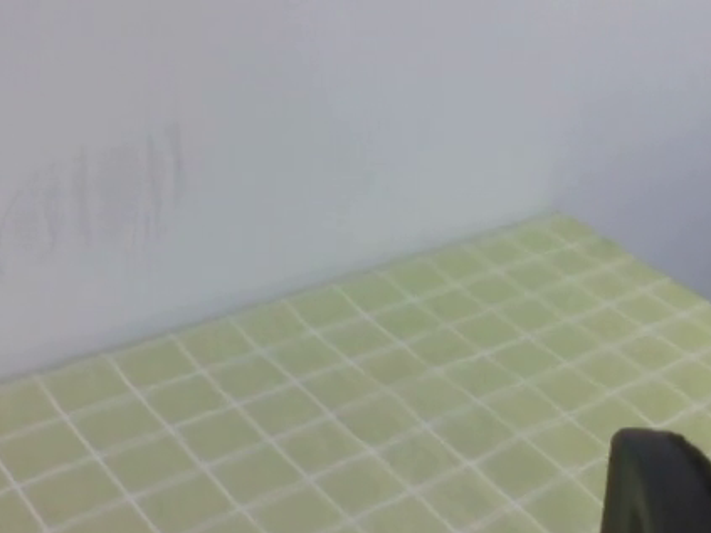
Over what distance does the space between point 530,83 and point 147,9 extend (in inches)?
14.12

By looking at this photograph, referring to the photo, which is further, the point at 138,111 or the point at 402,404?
the point at 402,404

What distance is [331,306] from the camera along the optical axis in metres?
0.760

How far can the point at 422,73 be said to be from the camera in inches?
29.68

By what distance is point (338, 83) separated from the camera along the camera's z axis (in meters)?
0.706

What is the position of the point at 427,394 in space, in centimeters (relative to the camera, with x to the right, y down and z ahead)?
(4.9, 8.6, 68.4)

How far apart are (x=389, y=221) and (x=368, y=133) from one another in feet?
0.279

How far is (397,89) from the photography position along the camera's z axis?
2.447ft

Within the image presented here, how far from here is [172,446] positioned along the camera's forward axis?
1.979 ft

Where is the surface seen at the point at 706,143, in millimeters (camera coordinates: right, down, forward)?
(361, -126, 1056)

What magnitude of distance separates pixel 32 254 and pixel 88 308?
2.34 inches

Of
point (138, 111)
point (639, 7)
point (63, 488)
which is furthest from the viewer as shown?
point (639, 7)

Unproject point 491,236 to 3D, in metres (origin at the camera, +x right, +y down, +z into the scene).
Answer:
(0.120, -0.027, 0.894)

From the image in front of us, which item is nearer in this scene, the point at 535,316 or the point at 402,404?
the point at 402,404

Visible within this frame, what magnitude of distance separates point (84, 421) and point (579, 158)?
1.702ft

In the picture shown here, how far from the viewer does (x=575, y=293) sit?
0.827 metres

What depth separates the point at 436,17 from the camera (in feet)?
2.416

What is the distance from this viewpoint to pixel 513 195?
89.0cm

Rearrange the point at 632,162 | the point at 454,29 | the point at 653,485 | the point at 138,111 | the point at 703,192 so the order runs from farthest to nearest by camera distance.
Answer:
the point at 703,192 > the point at 632,162 > the point at 454,29 > the point at 138,111 > the point at 653,485

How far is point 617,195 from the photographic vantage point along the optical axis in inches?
39.26

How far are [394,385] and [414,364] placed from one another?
0.108 feet

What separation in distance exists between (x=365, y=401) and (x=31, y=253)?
23.0 centimetres

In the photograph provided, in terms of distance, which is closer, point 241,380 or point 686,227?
point 241,380
